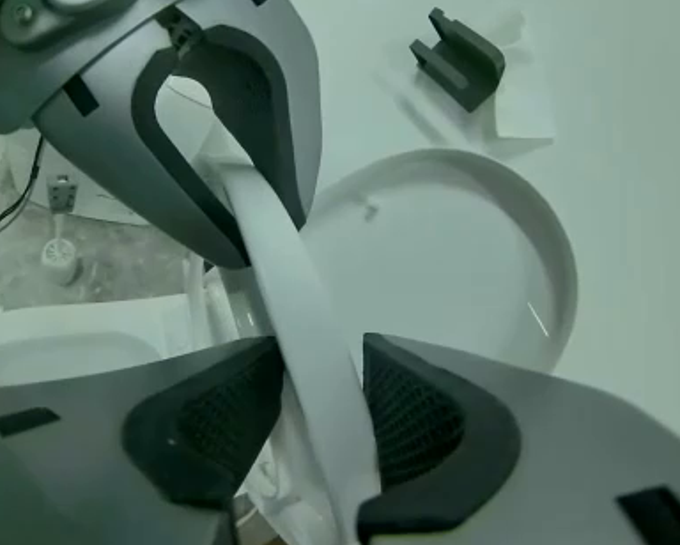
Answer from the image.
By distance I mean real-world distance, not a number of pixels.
**Estimate the distance that separates the spot at pixel x=542, y=122 and the spot at pixel x=418, y=287. Roughly is fine. Reply in plain English.**
It's about 355 mm.

**Estimate the distance that separates the spot at pixel x=278, y=94 and the spot at pixel x=502, y=222. Roughly is fine. Reply in plain English.**
It's about 295 mm.

**Estimate the distance that separates the spot at pixel x=275, y=94 and the spot at pixel x=565, y=243. Roughly is fine. Reply in plain English.**
It's about 309 mm.

**Tell me how far into the scene the spot at pixel x=542, y=122 sits, measured from the camera. Roughly is fine. Reply in plain English.**
349 mm.

**What distance separates the spot at pixel x=470, y=372 from the camera? Roughly is fine. Reply in plain English.**
About 81 mm from the camera.

